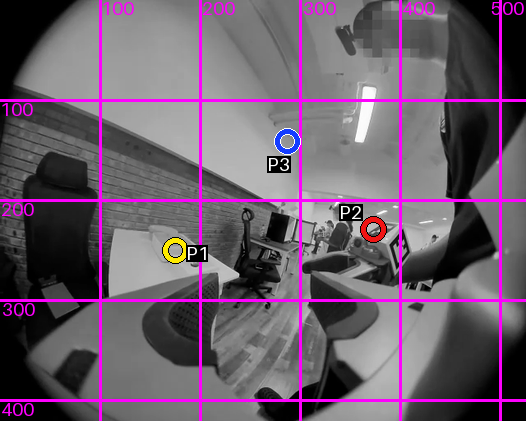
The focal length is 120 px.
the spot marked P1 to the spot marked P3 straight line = 3.01m.
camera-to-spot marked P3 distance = 2.69m.
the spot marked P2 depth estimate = 0.21m.
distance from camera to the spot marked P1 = 0.58m.
